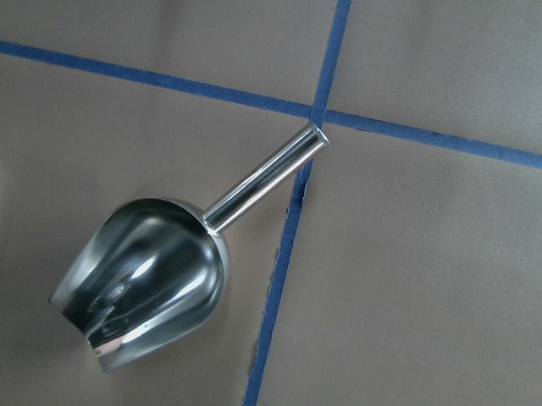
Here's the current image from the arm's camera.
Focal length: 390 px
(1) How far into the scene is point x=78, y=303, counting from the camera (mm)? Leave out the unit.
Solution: 287
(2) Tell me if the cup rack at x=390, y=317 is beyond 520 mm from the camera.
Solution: cup rack not found
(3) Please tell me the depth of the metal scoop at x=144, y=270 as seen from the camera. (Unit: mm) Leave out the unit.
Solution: 278
